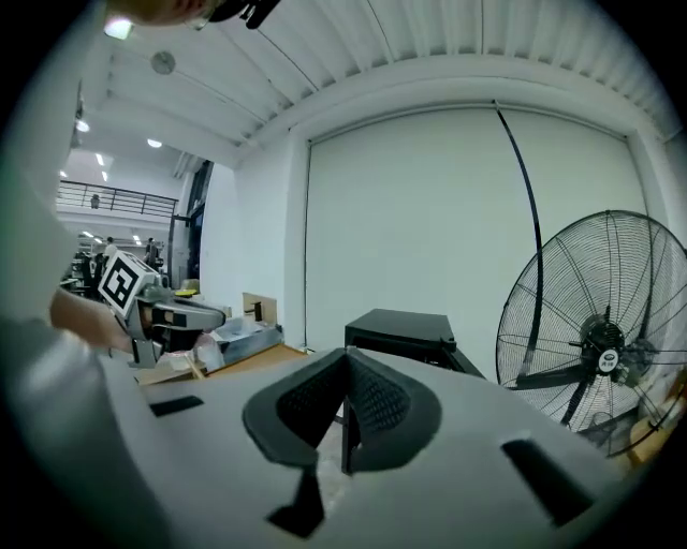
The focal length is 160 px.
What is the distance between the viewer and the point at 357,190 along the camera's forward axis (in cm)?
122.1

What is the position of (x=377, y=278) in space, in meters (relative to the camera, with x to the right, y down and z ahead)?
(0.234, 0.052, 1.140)

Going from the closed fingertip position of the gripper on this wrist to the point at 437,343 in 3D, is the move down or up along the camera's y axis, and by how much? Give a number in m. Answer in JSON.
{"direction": "down", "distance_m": 0.181}

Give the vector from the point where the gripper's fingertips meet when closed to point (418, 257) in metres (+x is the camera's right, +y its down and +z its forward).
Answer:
(0.492, -0.139, 0.903)

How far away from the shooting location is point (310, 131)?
132.9 centimetres

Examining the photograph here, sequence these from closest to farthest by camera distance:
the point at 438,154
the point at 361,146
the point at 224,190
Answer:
1. the point at 438,154
2. the point at 361,146
3. the point at 224,190

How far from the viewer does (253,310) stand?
133.1cm

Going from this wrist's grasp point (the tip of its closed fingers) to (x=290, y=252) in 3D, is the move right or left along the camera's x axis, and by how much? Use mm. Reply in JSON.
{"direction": "left", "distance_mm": 462}

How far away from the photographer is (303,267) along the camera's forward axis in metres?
1.475

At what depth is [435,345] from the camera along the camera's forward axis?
454 millimetres

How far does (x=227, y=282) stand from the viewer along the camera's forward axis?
6.064ft

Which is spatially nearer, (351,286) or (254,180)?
(351,286)

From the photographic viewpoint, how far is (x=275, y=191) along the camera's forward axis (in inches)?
54.75

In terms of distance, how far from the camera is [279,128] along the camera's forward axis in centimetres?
135.2

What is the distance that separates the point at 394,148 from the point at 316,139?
0.877m

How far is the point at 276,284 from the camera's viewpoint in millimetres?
1345

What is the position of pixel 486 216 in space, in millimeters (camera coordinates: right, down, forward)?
(894, -346, 793)

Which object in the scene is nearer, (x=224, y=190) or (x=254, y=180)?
(x=254, y=180)

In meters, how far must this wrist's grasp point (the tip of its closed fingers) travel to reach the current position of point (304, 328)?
1.502

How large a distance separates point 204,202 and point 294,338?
4374 millimetres

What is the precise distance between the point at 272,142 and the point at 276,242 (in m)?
1.291

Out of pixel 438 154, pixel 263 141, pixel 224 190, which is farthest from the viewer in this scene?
pixel 224 190

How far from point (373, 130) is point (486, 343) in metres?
1.870

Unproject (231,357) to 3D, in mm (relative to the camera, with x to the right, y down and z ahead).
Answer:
(-732, 562, 845)

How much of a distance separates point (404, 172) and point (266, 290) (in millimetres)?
1522

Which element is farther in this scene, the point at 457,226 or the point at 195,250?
the point at 195,250

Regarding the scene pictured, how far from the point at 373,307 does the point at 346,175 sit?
43.90 inches
